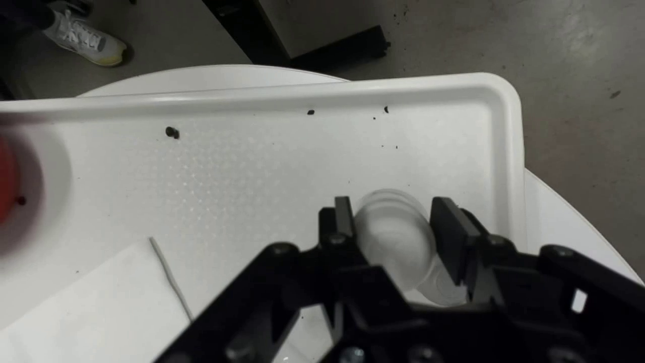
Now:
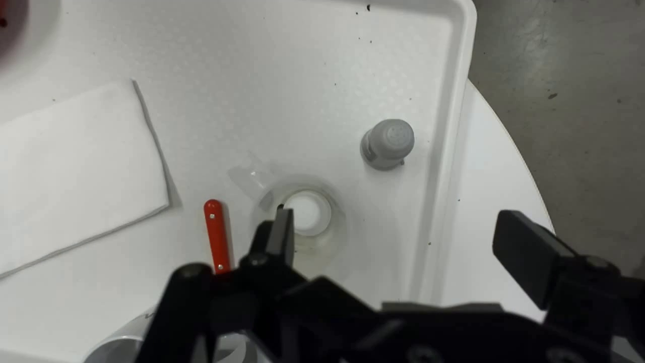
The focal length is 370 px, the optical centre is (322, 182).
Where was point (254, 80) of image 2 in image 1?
[275, 215]
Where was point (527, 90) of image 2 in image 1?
[583, 94]
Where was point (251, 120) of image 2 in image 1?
hidden
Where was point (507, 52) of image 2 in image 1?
[549, 59]
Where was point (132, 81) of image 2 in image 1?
[149, 240]
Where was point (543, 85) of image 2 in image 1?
[600, 85]
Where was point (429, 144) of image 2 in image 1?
hidden
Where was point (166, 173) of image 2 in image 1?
hidden
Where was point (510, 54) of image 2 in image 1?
[553, 60]
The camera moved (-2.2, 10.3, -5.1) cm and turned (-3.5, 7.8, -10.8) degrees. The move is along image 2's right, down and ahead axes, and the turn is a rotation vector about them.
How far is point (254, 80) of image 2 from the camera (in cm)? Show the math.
Match in image 1: (275, 215)
Lens distortion: small
Corrected for the turn = (275, 215) rotated by (3.5, -7.8, 10.8) degrees = (220, 179)
Disparity in y = 179 − 80 = 99 px
Pixels from centre = 179 − 182 = -3 px
Depth = (focal length × move down − pixels from centre × move ahead) ÷ disparity = (370 × 10.3 − (-3) × (-5.1)) ÷ 99 = (3811 − 15.3) ÷ 99 = 3795.7 ÷ 99 = 38.3 cm
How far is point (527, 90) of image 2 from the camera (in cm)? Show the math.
Match in image 1: (583, 94)
Lens distortion: small
Corrected for the turn = (583, 94) rotated by (3.5, -7.8, 10.8) degrees = (529, 121)
Disparity in y = 121 − 90 = 31 px
Pixels from centre = 121 − 182 = -61 px
Depth = (focal length × move down − pixels from centre × move ahead) ÷ disparity = (370 × 10.3 − (-61) × (-5.1)) ÷ 31 = (3811 − 311.1) ÷ 31 = 3499.9 ÷ 31 = 112.9 cm
